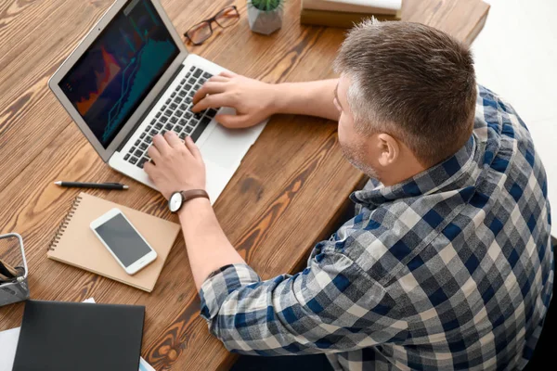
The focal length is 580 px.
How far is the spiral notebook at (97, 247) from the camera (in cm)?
124.4
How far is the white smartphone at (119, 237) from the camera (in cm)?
124.1
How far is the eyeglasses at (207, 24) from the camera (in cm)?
154.1
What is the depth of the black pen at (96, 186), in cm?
131.2
